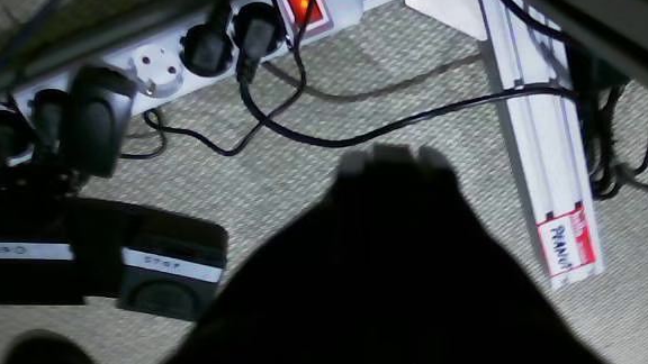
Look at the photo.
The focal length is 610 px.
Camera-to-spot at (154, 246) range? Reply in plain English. Estimated at 62.1 cm.
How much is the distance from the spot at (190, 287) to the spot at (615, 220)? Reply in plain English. They're about 47.4 cm apart.
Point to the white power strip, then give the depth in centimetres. (158, 66), 49.0 cm
